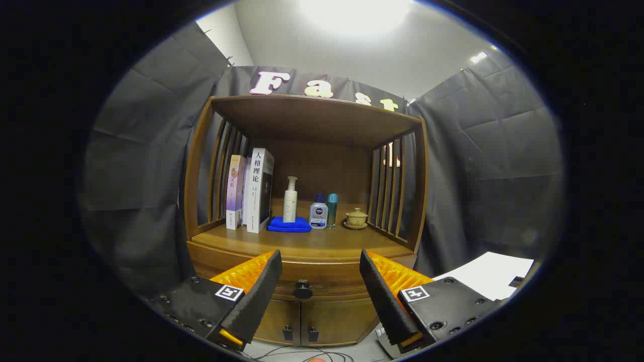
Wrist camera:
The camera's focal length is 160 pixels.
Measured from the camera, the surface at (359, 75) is 136.4 cm away.
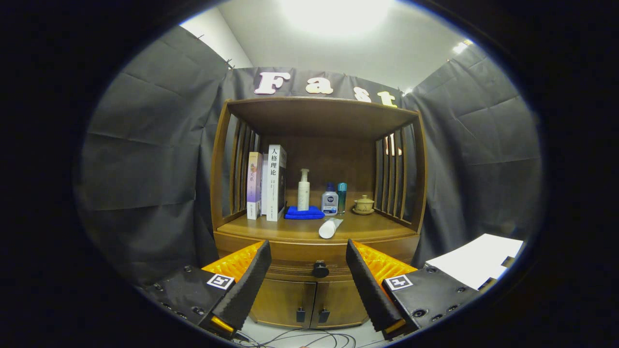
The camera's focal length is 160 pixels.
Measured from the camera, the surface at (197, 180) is 74.2 cm away.
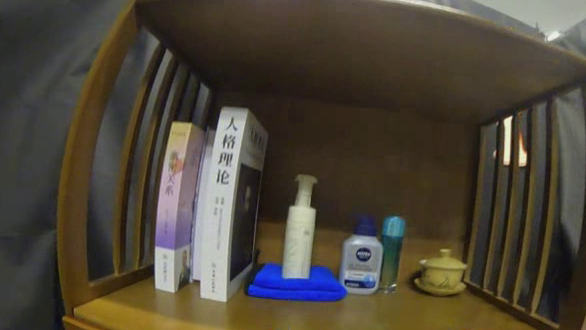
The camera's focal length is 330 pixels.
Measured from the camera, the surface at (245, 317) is 31.9 cm away.
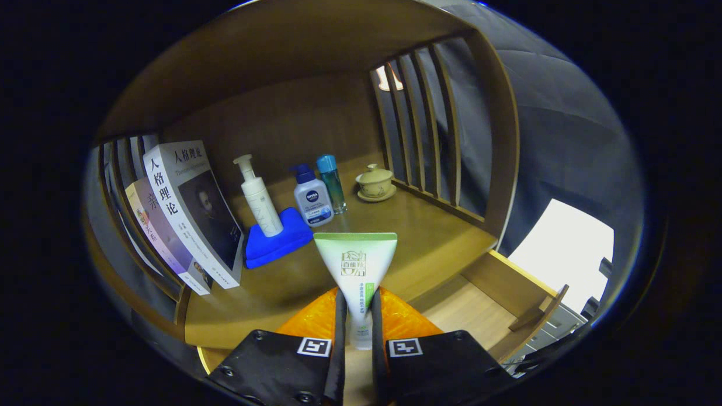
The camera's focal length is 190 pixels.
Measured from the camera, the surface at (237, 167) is 35.8 cm away.
